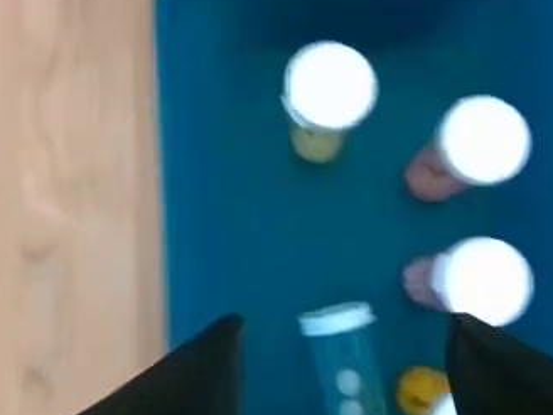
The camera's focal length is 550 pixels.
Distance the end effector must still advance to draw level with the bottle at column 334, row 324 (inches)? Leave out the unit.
3.0

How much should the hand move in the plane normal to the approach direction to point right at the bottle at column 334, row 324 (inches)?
right: 0.2, down: 1.6

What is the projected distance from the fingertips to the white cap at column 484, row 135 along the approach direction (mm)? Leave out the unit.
67

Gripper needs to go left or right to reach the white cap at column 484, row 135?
right

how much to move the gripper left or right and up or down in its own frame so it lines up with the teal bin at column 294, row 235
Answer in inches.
left: 0.4, down: 0.8

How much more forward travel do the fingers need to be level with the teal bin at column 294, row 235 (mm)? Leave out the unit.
114

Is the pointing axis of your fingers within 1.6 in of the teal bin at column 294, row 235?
Yes

